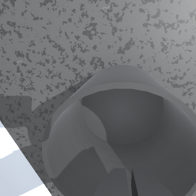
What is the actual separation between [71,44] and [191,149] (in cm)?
13.0

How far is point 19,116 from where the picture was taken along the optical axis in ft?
0.579

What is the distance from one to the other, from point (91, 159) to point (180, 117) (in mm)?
82

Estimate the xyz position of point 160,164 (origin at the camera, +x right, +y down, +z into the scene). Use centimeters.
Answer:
(5.0, 5.3, 11.3)

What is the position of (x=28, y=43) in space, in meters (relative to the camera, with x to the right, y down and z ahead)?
(-0.067, -0.053, 0.148)

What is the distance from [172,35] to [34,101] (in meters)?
0.155

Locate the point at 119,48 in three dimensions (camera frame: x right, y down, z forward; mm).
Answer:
(21, -47, 135)

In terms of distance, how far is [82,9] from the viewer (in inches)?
5.12

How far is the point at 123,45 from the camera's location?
13.4 centimetres

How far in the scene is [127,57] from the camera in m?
0.136

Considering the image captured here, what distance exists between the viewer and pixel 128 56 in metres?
0.136

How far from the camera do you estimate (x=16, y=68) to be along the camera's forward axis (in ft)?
0.518

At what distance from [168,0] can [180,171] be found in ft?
0.435

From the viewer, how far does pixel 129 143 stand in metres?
0.161

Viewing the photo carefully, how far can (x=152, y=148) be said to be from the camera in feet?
0.439

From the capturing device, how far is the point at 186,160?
0.291 ft
